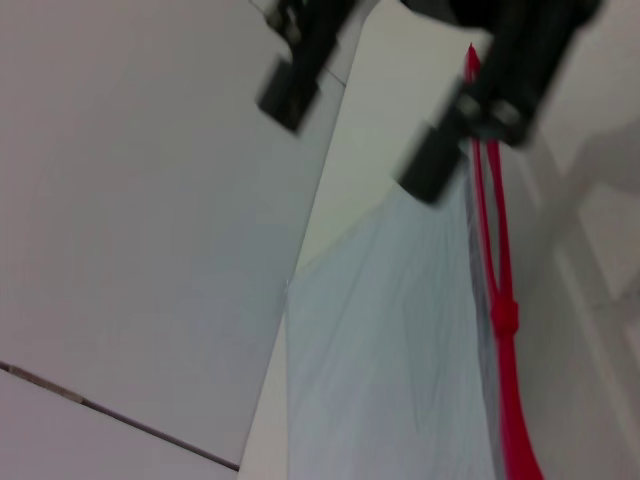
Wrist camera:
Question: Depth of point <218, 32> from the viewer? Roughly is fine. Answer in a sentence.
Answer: Point <218, 32> sits about 544 mm away.

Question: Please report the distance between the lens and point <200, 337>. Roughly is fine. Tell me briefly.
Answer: 432 mm or so.

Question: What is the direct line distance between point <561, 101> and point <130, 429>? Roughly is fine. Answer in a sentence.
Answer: That's roughly 329 mm.

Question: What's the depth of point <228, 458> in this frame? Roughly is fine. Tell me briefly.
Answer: 414 mm, roughly.

